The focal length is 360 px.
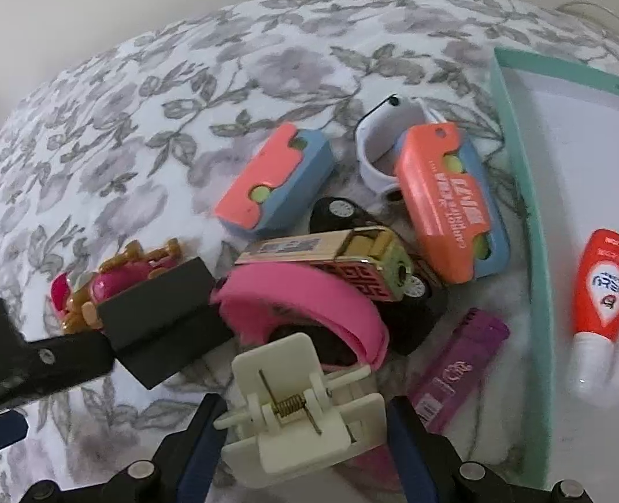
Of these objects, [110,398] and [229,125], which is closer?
[110,398]

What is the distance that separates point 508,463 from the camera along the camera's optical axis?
10.8 cm

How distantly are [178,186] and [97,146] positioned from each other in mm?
149

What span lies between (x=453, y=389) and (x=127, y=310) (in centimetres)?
13.7

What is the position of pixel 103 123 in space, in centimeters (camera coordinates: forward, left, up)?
(31.3, 21.2, 14.3)

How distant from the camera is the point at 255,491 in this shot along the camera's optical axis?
0.13 meters

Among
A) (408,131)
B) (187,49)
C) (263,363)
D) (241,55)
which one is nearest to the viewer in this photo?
(263,363)

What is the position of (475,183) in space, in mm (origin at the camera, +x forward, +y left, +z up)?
(140, -71, 31)

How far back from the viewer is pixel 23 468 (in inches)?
5.92

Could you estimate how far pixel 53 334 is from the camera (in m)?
0.20

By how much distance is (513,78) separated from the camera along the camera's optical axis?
7.64 inches

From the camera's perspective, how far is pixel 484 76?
214 millimetres

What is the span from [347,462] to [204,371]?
80 mm

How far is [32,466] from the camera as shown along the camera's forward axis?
150 millimetres

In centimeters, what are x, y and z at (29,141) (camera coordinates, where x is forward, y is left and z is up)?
(38.5, 40.3, 18.2)

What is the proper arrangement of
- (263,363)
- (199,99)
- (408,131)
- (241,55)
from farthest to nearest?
(241,55) → (199,99) → (408,131) → (263,363)

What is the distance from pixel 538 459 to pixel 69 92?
0.65 m

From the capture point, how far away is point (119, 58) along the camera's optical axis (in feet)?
1.35

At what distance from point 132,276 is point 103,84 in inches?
14.47

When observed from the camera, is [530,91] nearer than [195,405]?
No

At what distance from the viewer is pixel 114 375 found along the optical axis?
0.17 metres

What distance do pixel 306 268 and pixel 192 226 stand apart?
11.0 centimetres

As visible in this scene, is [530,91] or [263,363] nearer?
[263,363]
